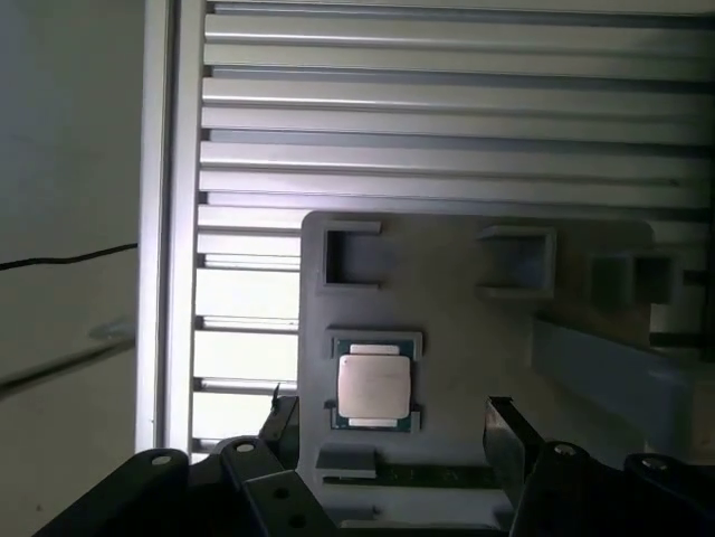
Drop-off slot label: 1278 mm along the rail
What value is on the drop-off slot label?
1278 mm
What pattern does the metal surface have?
Parallel grooves or slats
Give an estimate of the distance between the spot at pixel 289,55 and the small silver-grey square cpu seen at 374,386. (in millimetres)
about 210 mm
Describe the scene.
A black two-fingered gripper is above a grey fixture resting on a slotted metal surface. A square processor with a silver-coloured lid and green edges sits in one of the fixture's holders. A thin dark cable is visible on the left, beyond the metal frame.
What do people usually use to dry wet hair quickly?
A hair dryer
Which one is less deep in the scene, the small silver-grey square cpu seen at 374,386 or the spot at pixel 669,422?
the spot at pixel 669,422
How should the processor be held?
Gently, by its edges
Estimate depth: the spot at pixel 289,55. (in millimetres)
about 275 mm
